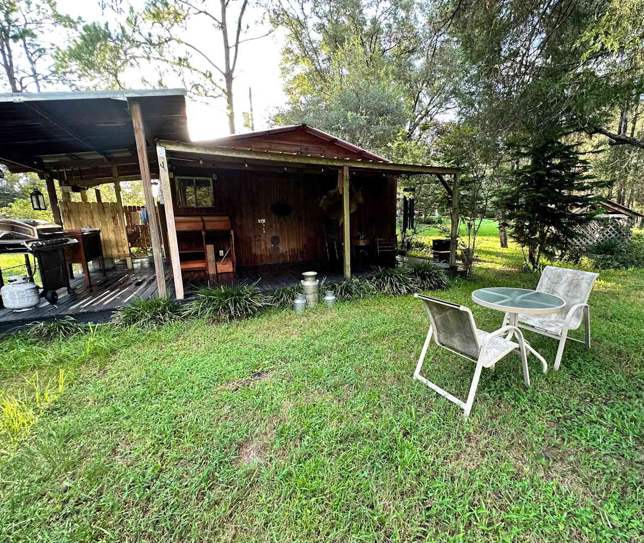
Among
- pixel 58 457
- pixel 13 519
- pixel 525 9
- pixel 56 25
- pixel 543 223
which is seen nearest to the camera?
pixel 13 519

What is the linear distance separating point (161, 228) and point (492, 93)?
8.50 m

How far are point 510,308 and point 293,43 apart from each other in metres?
18.2

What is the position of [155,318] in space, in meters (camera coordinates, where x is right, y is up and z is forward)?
(-2.56, -0.71, 4.29)

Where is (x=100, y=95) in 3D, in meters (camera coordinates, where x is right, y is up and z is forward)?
(-2.69, 2.13, 3.40)

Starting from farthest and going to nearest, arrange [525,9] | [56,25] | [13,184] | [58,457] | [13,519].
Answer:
[13,184] > [56,25] > [525,9] > [58,457] > [13,519]

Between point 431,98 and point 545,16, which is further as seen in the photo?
point 431,98

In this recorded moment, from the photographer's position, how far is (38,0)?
491 inches

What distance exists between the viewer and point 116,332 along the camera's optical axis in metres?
3.95

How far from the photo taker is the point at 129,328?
4.06 metres

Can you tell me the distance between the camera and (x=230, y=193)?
7.24 metres

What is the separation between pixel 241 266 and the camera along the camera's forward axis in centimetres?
763

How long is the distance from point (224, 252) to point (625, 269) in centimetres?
1059

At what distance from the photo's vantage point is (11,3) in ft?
39.3

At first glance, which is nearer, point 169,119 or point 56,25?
point 169,119

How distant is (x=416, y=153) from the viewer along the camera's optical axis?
34.7 ft

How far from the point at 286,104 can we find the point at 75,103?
1417cm

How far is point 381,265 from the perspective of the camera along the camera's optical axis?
750 centimetres

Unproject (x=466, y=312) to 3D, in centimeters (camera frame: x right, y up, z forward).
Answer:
(116, -32, 224)

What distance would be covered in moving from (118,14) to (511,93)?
616 inches

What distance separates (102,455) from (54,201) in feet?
21.7

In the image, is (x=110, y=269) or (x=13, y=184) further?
(x=13, y=184)

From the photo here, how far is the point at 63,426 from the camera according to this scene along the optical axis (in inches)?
90.4
